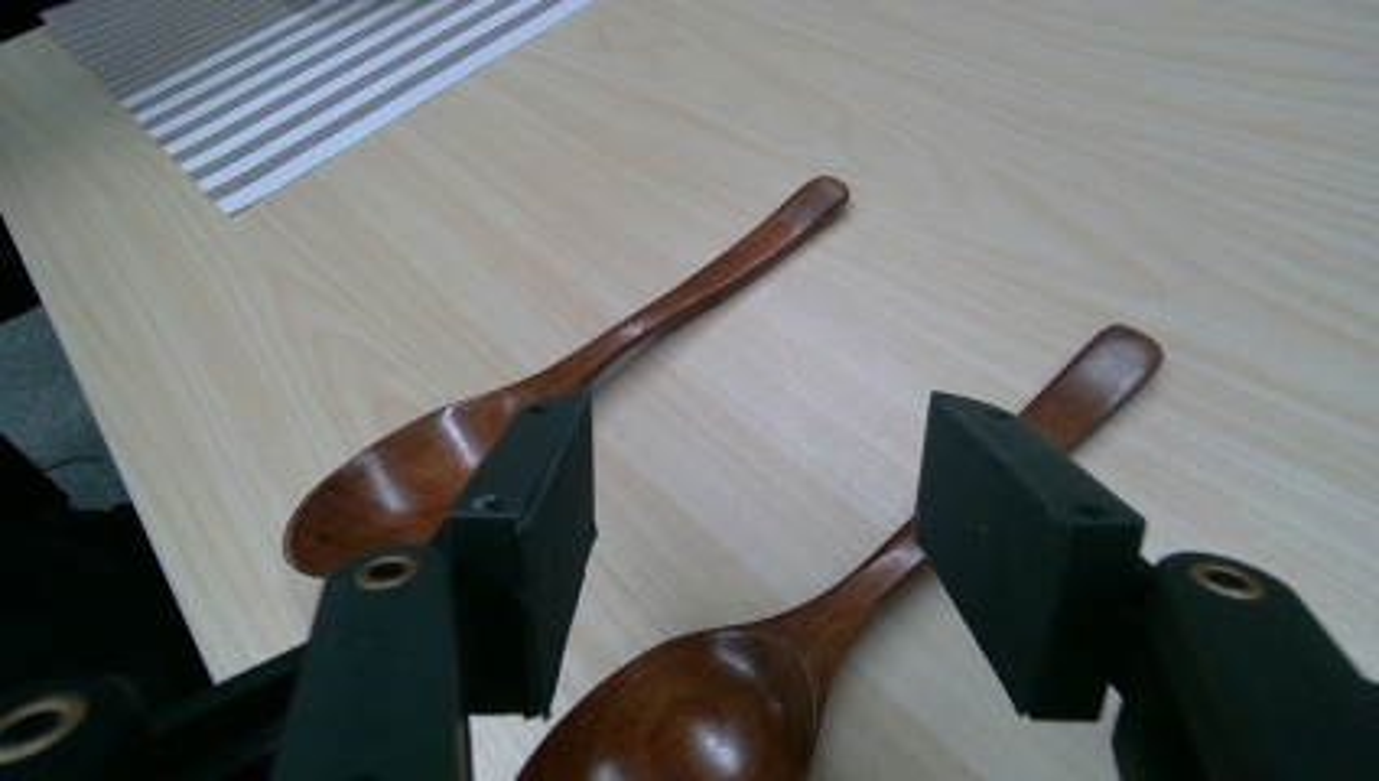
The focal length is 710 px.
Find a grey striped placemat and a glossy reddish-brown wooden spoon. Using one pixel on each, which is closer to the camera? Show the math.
Grey striped placemat: pixel (255, 82), depth: about 34.8 cm
Glossy reddish-brown wooden spoon: pixel (375, 506), depth: about 17.5 cm
Depths: 17.5 < 34.8
Closer: glossy reddish-brown wooden spoon
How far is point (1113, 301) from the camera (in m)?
0.189
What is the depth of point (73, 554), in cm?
28.9
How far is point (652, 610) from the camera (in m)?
0.159
